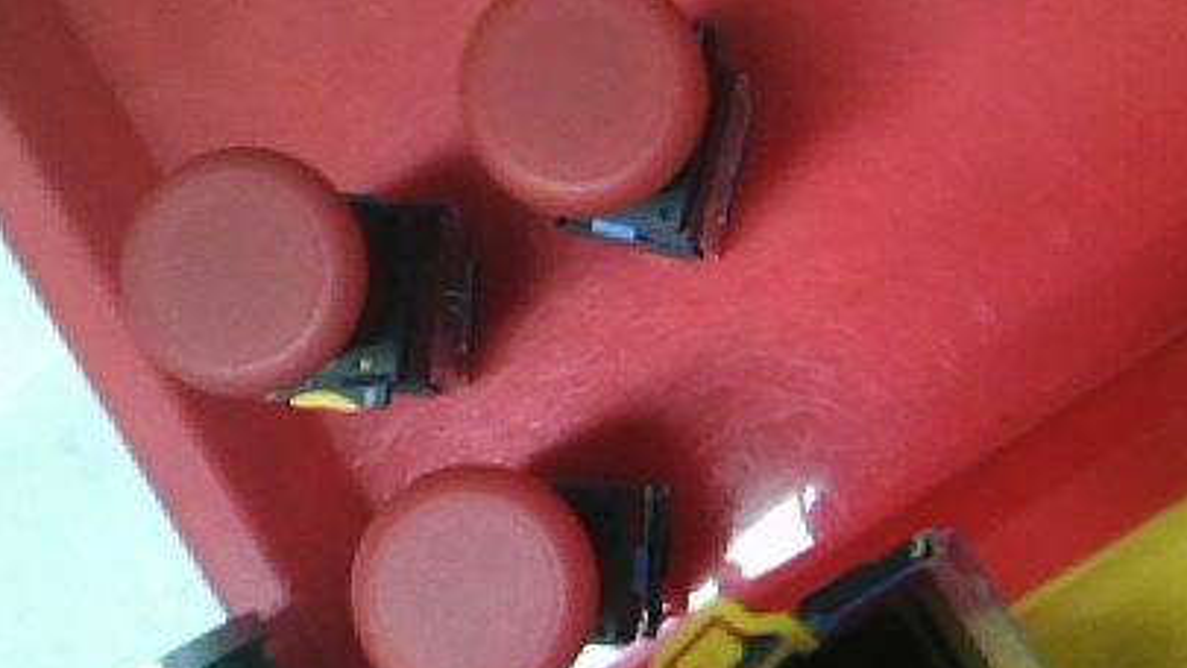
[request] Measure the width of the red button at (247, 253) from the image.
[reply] 1.4 in
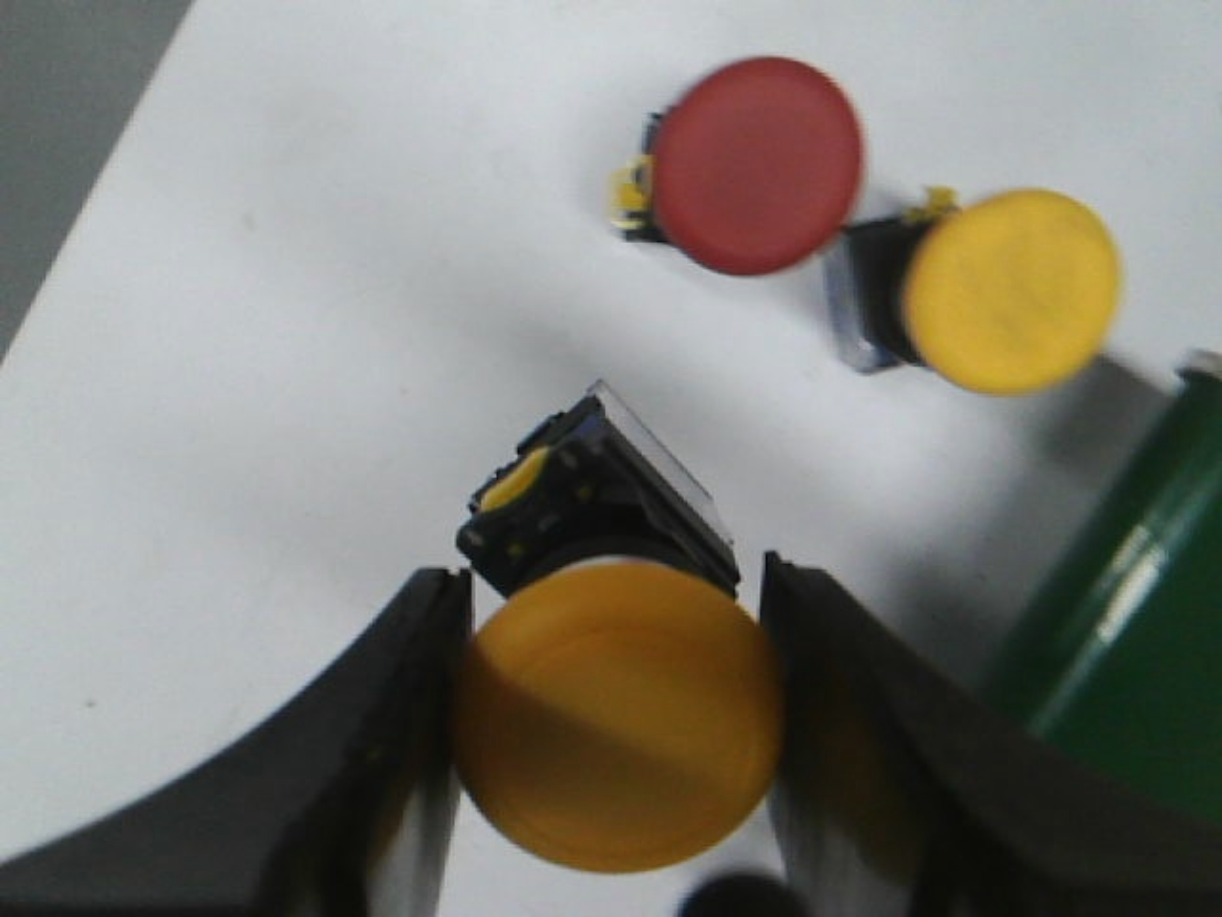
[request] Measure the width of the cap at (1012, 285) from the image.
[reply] 1.5 in
